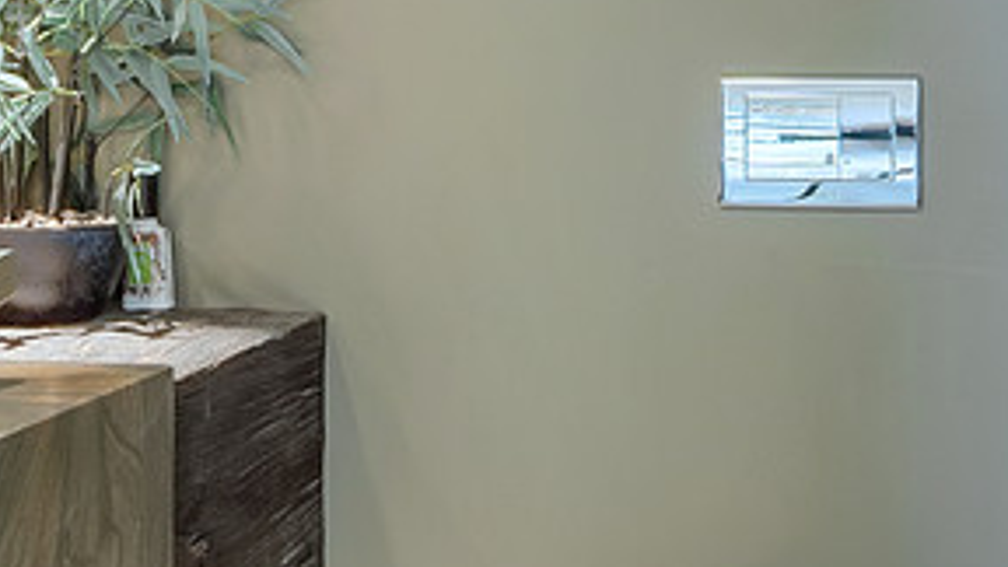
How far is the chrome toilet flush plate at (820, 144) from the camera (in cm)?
227.9
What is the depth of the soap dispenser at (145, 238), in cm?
232.8
